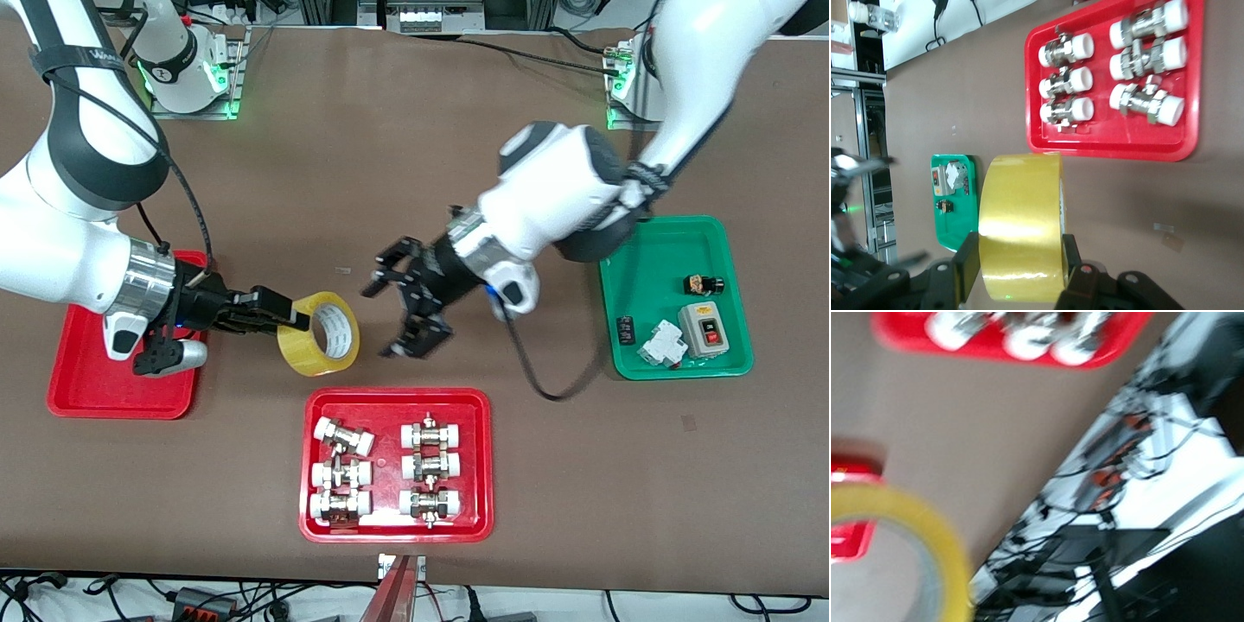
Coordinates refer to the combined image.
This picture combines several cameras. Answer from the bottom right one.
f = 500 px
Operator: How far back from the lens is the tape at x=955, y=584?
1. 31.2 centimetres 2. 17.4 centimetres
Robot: 1
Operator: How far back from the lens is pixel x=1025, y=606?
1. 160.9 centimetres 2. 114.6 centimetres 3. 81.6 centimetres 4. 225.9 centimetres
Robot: 2
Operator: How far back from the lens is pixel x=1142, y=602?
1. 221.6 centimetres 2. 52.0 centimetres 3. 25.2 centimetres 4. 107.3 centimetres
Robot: 4
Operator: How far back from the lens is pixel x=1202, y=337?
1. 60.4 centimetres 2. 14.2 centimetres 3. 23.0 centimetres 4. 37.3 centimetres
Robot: 1
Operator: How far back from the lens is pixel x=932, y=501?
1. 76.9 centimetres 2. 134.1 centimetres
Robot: 1
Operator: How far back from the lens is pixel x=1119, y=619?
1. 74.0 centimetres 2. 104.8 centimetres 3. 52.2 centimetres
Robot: 2
